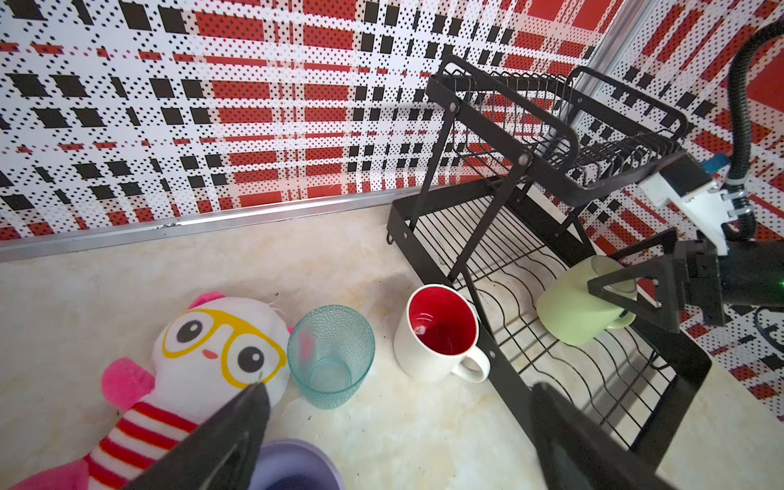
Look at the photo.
To pan the camera from the lavender cup at <292, 466> toward the white mug at <437, 331>, which way should it not turn, right or left?
Left
In standard pixel coordinates, does the white mug at <437, 331> have a larger x-coordinate than the lavender cup at <292, 466>?
Yes
First claim: the teal tumbler at <331, 356> is nearer the camera than the lavender cup at <292, 466>. Second claim: the lavender cup at <292, 466> is nearer the camera than the teal tumbler at <331, 356>. Which is true, the first claim or the second claim?
The second claim
